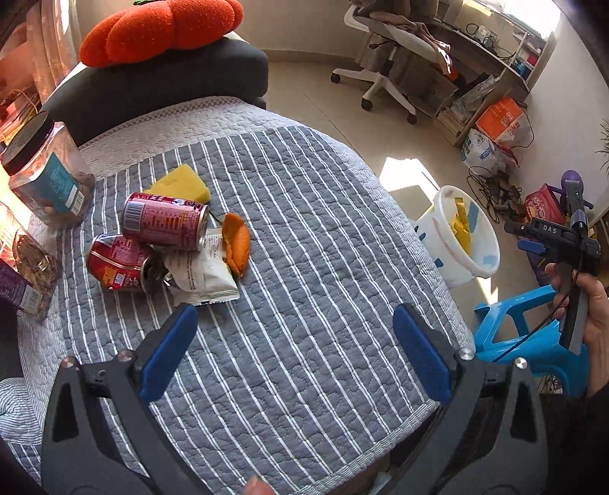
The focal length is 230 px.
### How far does the camera sit from the point at 391,263? (Unit: inches)
11

### whats closer to the camera the point at 334,398 or the point at 300,119
point at 334,398

### I want to know how far the point at 111,167 is from the camera. (Unit: inches)
10

### If I'm looking through this camera, how far away is the point at 289,442? (Unit: inches)
7

### The point at 289,442 is how far from the point at 391,263? (Unit: inches)
10

